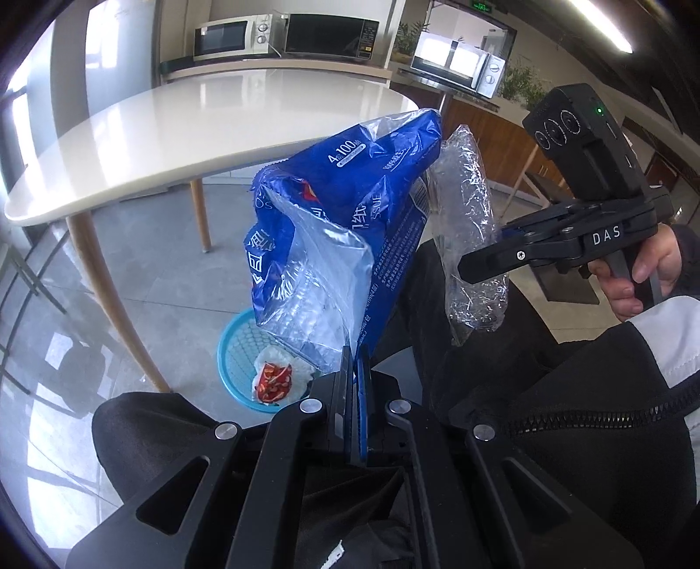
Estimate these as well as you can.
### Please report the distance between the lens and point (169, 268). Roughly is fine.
0.96 meters

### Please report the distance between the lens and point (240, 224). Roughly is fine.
1.19 meters

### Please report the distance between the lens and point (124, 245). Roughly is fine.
0.99 meters

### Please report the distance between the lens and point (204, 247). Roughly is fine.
1.02 meters

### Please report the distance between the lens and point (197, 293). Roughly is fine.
0.91 meters

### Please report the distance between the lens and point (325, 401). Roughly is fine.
0.09 meters

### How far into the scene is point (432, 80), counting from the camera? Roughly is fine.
0.96 meters

